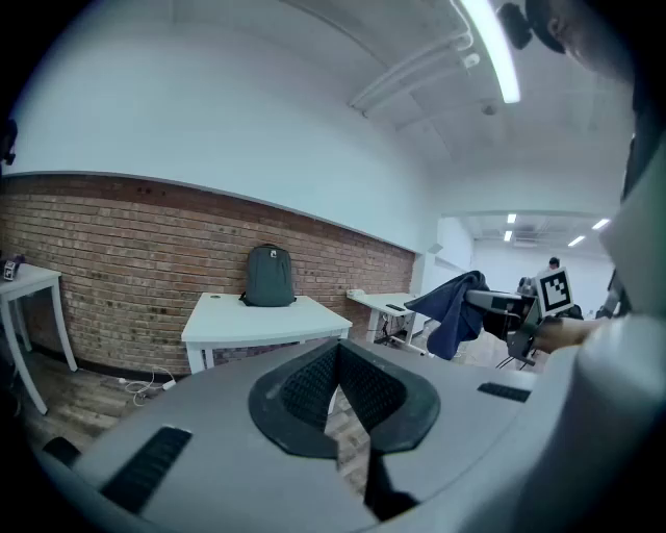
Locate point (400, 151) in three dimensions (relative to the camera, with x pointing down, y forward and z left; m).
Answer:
(-1.528, 1.758, -0.887)

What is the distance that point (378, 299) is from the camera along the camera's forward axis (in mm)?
1585

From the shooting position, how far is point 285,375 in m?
0.06

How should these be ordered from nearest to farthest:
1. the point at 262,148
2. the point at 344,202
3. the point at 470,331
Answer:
1. the point at 470,331
2. the point at 262,148
3. the point at 344,202

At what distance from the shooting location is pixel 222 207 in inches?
35.04

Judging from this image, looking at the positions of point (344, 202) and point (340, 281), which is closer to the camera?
point (344, 202)

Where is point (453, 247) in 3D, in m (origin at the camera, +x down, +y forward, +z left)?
(-0.387, 3.055, -2.698)

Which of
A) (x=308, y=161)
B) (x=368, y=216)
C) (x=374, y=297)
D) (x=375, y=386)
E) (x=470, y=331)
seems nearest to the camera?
(x=375, y=386)

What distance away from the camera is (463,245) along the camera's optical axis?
3634 millimetres

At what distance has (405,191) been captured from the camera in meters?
1.86

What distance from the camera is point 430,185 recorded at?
7.695 ft

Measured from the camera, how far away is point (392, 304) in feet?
4.73

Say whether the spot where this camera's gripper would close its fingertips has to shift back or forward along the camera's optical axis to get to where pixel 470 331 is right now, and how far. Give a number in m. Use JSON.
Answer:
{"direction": "forward", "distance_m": 0.117}

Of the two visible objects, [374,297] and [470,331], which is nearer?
[470,331]

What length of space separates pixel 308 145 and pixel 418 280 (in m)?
2.34

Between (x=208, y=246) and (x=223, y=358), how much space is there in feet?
2.74

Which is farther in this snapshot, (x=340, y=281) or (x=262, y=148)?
(x=340, y=281)

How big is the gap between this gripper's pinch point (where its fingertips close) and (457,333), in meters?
0.27

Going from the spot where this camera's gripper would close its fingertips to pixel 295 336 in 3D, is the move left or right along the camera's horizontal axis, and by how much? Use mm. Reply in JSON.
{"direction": "left", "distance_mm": 185}

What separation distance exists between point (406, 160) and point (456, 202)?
108.6 cm

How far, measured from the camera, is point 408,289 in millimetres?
2391

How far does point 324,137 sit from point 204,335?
1.51 m

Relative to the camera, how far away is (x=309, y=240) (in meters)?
1.31

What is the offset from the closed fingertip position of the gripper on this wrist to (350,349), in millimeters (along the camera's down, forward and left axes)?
(0, -19, -2)

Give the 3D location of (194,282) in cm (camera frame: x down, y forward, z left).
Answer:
(12.1, 82.2, 92.0)

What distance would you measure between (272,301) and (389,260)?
1.59 m

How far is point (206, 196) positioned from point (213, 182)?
0.16 meters
